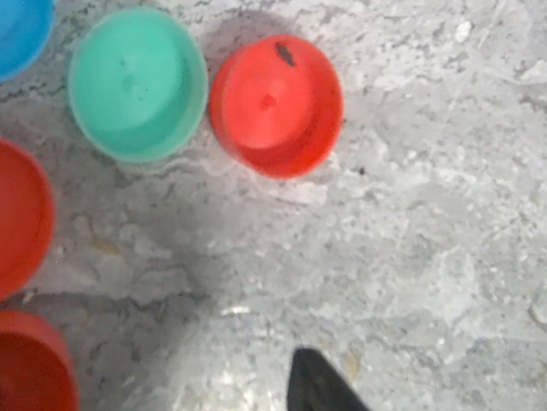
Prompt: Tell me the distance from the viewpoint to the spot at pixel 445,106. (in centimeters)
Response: about 14.2 cm

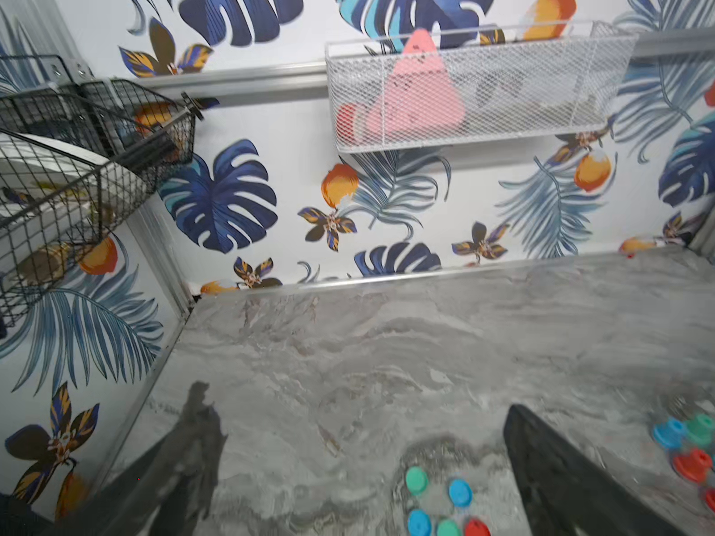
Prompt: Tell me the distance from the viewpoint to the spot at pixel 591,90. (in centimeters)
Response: about 39.5 cm

